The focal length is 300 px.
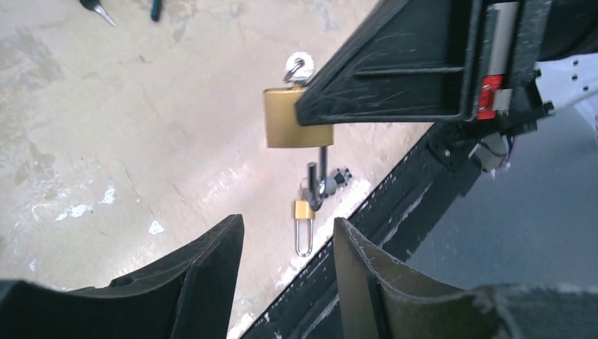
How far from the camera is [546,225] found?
56.7 cm

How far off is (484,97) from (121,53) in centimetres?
45.0

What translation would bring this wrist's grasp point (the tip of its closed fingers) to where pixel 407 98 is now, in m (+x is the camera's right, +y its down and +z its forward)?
(0.060, -0.061, 0.002)

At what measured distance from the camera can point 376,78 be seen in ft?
0.482

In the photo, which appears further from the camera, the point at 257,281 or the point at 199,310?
the point at 257,281

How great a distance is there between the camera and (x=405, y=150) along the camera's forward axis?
515mm

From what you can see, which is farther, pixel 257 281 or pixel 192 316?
pixel 257 281

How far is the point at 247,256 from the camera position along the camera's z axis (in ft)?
1.358

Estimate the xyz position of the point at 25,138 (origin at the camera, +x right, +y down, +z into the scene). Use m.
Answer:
(-0.338, -0.041, 0.364)

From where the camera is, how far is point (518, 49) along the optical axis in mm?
124

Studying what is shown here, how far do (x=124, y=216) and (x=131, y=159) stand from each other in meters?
0.074

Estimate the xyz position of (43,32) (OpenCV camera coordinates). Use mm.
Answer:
(-337, -180, 389)

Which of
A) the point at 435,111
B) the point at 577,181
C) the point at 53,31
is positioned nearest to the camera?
the point at 435,111

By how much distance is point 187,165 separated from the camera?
1.350ft

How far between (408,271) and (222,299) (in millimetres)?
66

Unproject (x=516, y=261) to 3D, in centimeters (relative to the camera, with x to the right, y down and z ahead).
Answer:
(37.9, 15.9, 53.3)

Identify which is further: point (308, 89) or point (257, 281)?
point (257, 281)

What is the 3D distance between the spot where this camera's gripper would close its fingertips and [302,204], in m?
0.292

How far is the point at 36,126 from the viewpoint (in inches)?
14.51

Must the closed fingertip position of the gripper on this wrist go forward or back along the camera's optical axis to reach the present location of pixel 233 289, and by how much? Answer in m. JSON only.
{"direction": "back", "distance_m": 0.024}

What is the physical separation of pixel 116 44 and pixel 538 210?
760 mm

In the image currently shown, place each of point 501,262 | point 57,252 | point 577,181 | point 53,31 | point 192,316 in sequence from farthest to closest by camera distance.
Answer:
1. point 577,181
2. point 501,262
3. point 53,31
4. point 57,252
5. point 192,316

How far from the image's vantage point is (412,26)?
138 millimetres

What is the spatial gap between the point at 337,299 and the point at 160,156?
31.5cm

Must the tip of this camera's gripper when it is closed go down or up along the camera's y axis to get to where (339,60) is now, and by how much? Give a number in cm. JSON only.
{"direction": "up", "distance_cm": 7.7}

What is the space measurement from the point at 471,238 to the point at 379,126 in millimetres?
249

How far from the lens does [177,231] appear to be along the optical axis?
39.4cm
